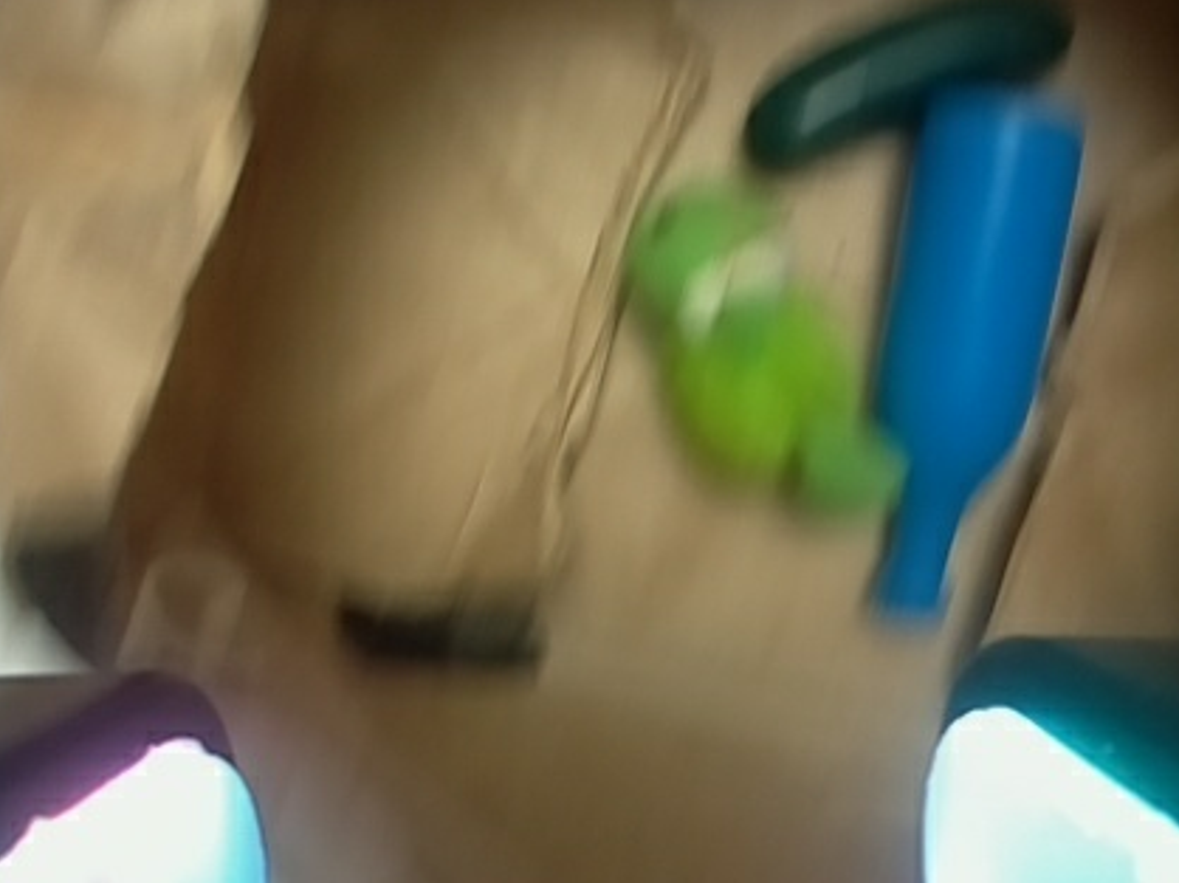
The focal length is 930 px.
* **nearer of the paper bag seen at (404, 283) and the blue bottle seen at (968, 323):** blue bottle
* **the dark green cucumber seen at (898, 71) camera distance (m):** 0.191
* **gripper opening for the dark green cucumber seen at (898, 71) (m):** 0.023
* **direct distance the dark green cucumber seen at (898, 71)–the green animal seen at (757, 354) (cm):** 6.8
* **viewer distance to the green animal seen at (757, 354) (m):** 0.181
